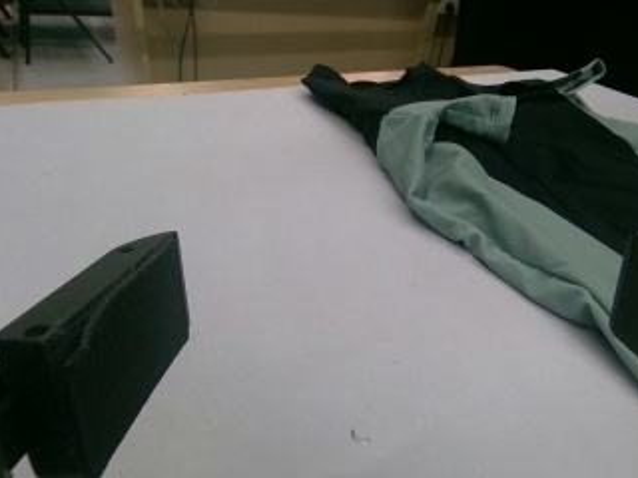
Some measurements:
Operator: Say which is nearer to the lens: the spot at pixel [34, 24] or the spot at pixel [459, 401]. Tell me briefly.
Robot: That would be the spot at pixel [459, 401].
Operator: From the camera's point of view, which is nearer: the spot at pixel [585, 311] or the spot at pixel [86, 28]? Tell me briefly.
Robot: Pretty sure it's the spot at pixel [585, 311].
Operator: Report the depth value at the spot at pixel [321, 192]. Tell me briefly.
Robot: Roughly 28.5 cm.
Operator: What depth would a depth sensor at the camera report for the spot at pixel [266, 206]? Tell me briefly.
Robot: About 26.6 cm.
